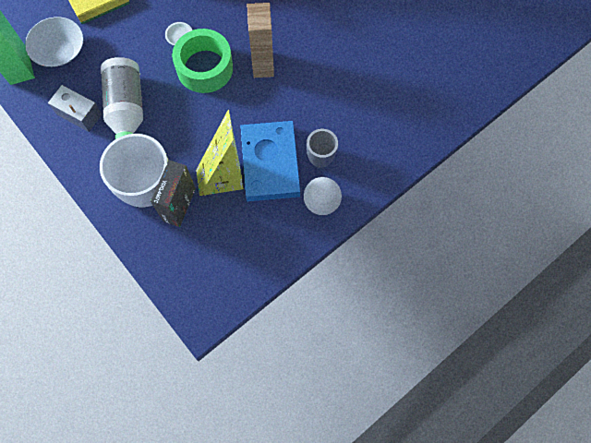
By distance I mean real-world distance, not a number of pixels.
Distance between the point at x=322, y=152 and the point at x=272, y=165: 0.097 m
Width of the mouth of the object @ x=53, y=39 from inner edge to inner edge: 0.102 m
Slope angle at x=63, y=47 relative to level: 0 degrees
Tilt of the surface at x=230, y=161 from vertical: 0 degrees
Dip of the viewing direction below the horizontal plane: 72 degrees
